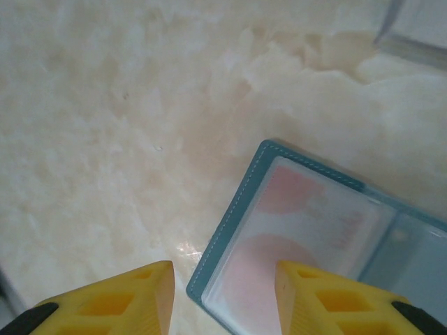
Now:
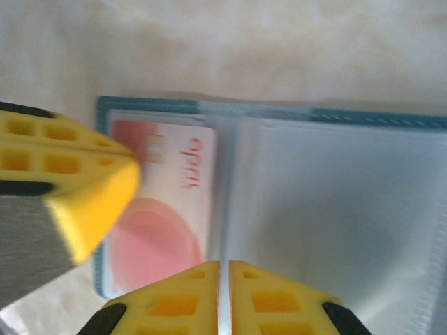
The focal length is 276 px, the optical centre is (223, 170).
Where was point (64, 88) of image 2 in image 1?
[189, 132]
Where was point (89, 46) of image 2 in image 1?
[228, 111]
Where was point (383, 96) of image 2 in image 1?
out of view
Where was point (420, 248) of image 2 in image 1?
out of view
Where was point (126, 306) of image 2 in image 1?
on the gripper
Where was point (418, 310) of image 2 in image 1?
out of view
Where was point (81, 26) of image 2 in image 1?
[225, 94]
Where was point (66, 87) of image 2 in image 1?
[191, 132]
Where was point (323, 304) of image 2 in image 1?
on the gripper
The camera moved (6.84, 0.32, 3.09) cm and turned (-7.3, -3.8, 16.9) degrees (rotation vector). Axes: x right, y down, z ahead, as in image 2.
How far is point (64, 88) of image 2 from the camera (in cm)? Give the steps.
Match in image 1: (189, 132)
Lens distortion: small
Without the rotation = (189, 132) rotated by (7.3, 3.8, -16.9) degrees = (192, 105)
Parallax in x = 192 - 64 = 128 px
Pixels from centre = 192 - 223 = -31 px
Depth = (focal length × move right - pixels from centre × move ahead) / parallax = (276 × 6.84 - (-31) × 3.09) / 128 = (1887.84 - (-95.79)) / 128 = 1983.63 / 128 = 15.5 cm
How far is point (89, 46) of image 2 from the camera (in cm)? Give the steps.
Match in image 1: (228, 111)
Lens distortion: small
Without the rotation = (228, 111) rotated by (7.3, 3.8, -16.9) degrees = (223, 72)
Parallax in x = 223 - 89 = 134 px
Pixels from centre = 223 - 223 = 0 px
Depth = (focal length × move right - pixels from centre × move ahead) / parallax = (276 × 6.84 - 0 × 3.09) / 134 = (1887.84 - 0) / 134 = 1887.84 / 134 = 14.1 cm
